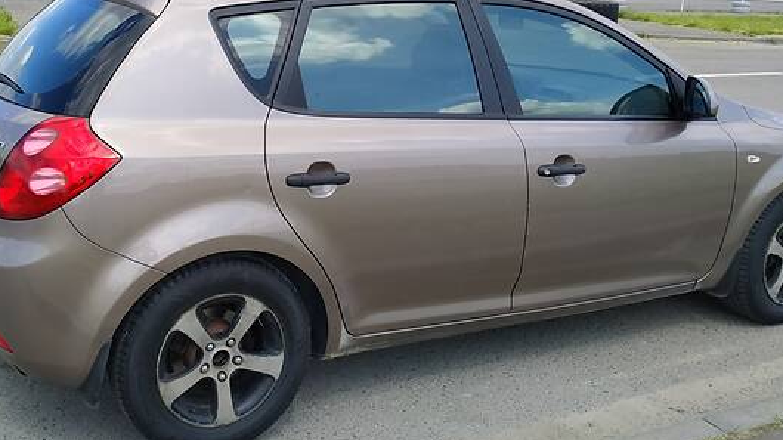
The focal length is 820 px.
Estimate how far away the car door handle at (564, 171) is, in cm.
291.1
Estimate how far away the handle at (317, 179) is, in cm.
250.0
